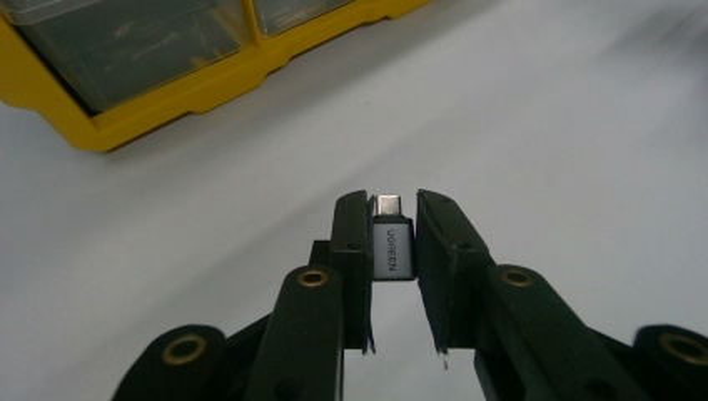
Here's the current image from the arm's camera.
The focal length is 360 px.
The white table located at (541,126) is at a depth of 10.5 inches.
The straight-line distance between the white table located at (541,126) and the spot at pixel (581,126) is 1.2 inches.
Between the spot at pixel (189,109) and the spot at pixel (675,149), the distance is 13.7 inches.
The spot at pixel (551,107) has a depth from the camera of 11.0 inches.
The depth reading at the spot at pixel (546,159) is 9.9 inches.
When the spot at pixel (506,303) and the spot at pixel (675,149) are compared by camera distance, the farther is the spot at pixel (675,149).
